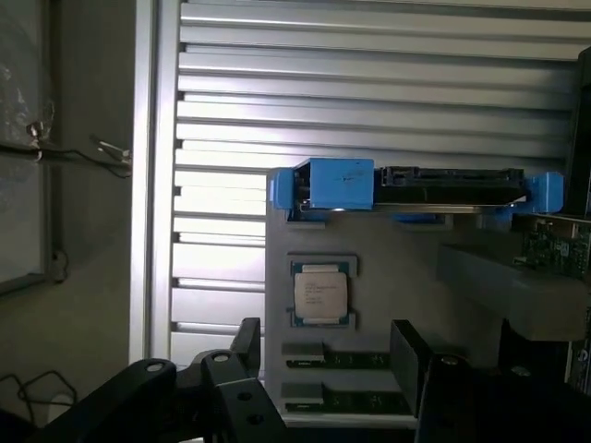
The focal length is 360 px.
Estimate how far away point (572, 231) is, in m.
0.226
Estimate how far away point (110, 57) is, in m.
1.075
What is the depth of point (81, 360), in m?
1.154
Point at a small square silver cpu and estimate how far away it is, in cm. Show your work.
Location: (319, 291)
Edges: (295, 297), (347, 297)
Size in the image = 347 - 295 = 52 px
Physical size ≈ 4.2 cm
Distance = focal length * physical size / size in the image = 360 * 4.2 / 52 = 29.1 cm
